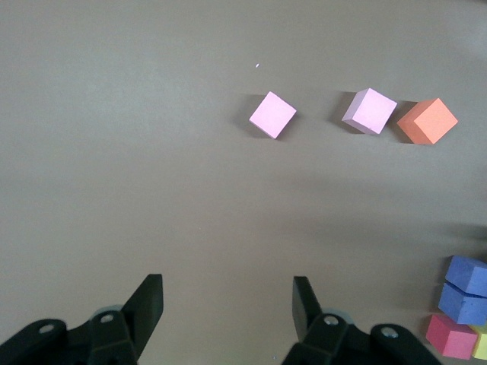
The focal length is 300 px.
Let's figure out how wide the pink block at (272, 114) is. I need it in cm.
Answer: 5.9 cm.
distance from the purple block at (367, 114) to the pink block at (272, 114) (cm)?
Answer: 17.4 cm.
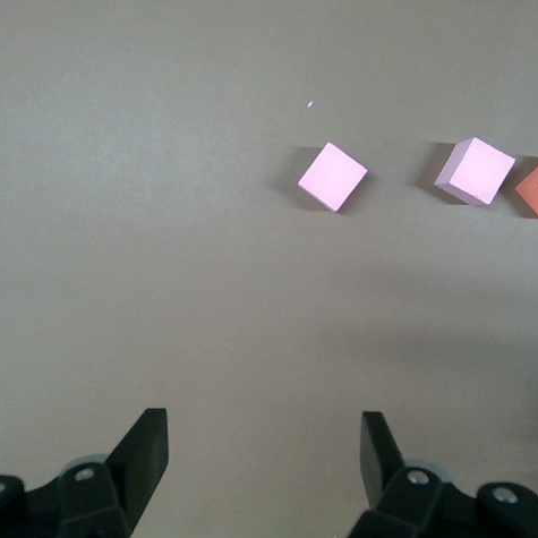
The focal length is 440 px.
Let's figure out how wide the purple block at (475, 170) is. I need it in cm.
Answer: 7.5 cm.
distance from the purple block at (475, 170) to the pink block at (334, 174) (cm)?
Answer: 17.5 cm.
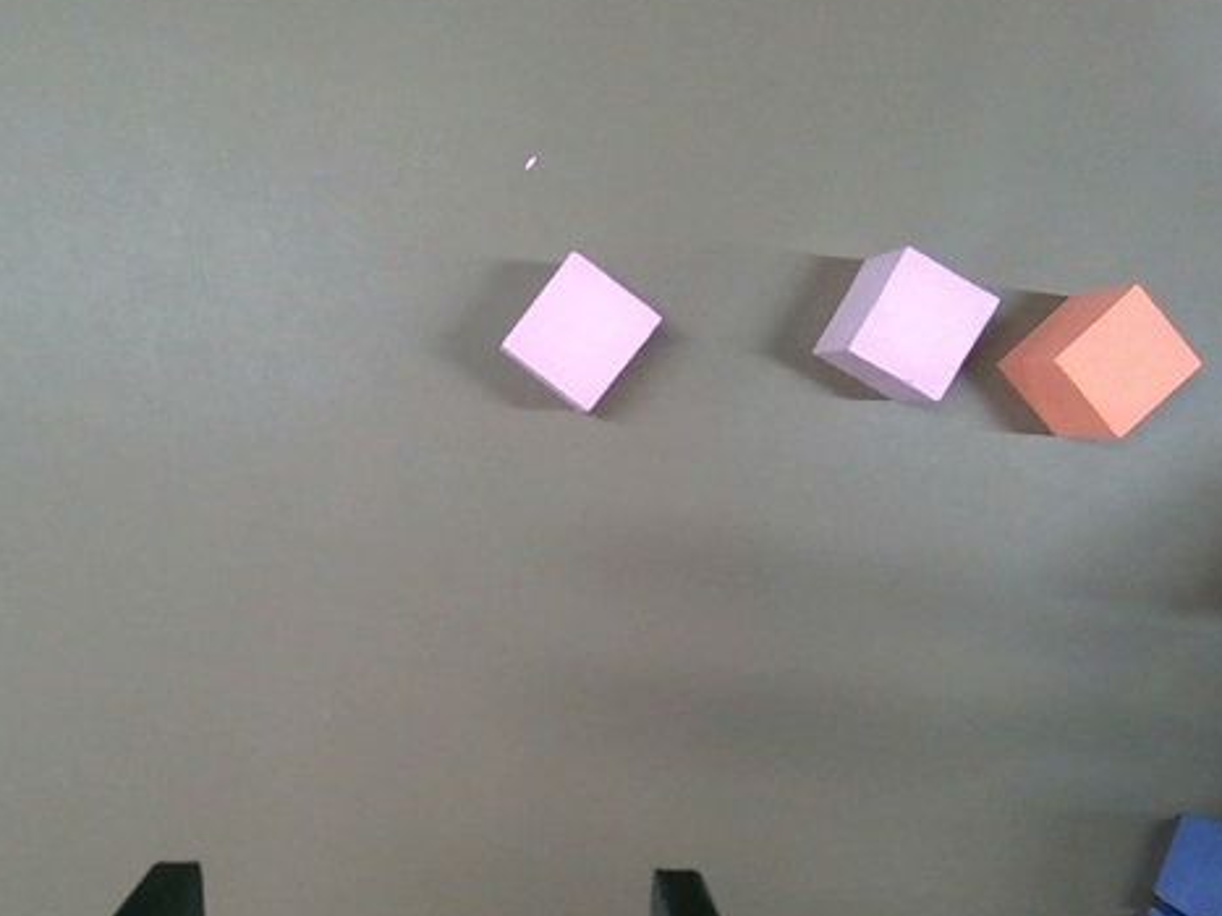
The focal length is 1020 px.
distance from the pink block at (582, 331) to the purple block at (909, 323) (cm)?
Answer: 17.8 cm.
